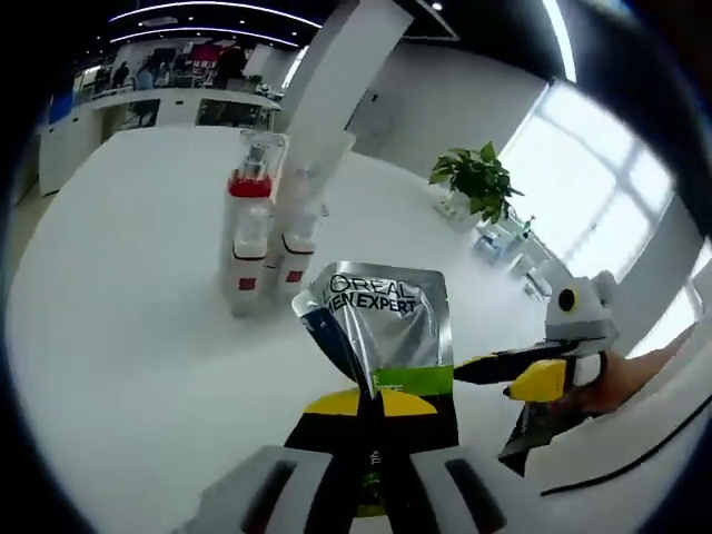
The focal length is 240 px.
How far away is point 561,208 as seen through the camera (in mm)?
1519

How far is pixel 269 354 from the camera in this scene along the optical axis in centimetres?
20.7

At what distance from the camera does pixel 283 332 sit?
0.763ft

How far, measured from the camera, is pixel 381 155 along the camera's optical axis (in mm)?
2741

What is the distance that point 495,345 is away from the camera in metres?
0.404

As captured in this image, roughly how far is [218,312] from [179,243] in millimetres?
125

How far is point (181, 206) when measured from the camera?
276mm

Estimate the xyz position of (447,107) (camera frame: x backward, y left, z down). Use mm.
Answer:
(-2018, -926, -1991)

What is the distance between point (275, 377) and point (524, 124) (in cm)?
270.3

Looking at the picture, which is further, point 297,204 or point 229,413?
point 297,204

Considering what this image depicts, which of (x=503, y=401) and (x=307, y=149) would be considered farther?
(x=503, y=401)

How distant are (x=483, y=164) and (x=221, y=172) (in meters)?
0.909

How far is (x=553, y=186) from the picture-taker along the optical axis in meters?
1.525

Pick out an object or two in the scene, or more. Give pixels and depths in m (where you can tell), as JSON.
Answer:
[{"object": "potted plant", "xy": [478, 180], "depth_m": 0.767}, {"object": "desk", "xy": [122, 333]}, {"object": "sachet", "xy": [385, 328], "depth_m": 0.116}]

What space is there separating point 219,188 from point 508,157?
2.434m

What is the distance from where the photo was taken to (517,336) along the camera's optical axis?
0.479 metres

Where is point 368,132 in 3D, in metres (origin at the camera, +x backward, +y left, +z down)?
(-2.771, -0.032, -2.050)
